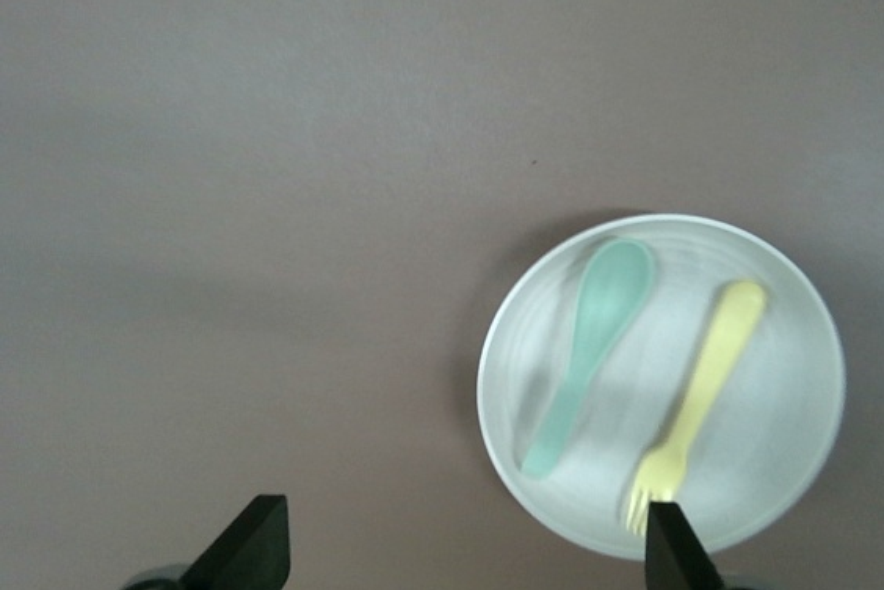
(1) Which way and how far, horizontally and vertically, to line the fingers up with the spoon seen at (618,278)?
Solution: right 71 millimeters and up 62 millimeters
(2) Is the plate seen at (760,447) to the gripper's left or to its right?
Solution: right
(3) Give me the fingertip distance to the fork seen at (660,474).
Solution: 225 millimeters
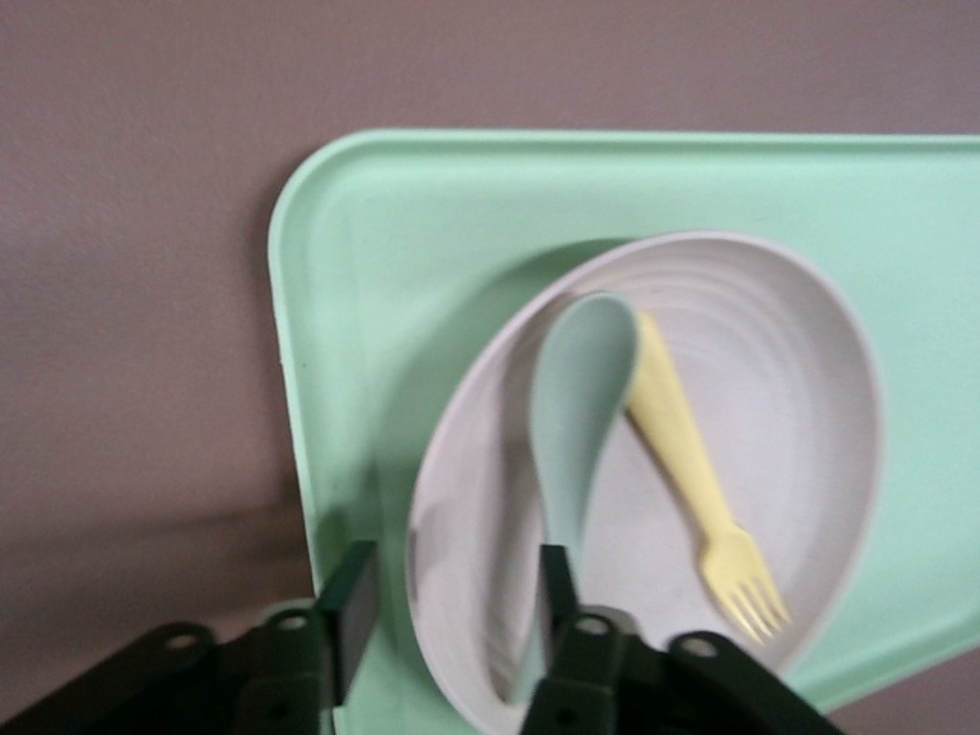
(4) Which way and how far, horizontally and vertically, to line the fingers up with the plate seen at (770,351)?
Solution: right 119 millimeters and up 65 millimeters
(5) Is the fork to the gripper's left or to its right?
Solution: right
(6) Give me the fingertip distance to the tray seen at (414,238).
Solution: 104 millimeters
